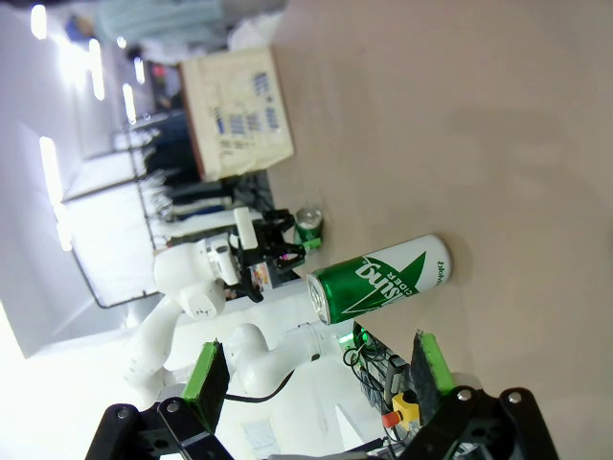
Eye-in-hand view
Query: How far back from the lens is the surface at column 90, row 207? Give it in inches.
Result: Around 80.4 in
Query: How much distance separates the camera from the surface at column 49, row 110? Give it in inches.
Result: Around 103.1 in
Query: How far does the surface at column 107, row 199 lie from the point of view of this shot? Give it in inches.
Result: Around 81.2 in
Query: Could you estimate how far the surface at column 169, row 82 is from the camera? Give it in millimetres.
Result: Around 3549 mm
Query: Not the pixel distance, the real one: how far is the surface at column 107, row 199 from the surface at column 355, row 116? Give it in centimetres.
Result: Around 213.7 cm
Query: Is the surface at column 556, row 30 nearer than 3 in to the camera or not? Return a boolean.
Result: False
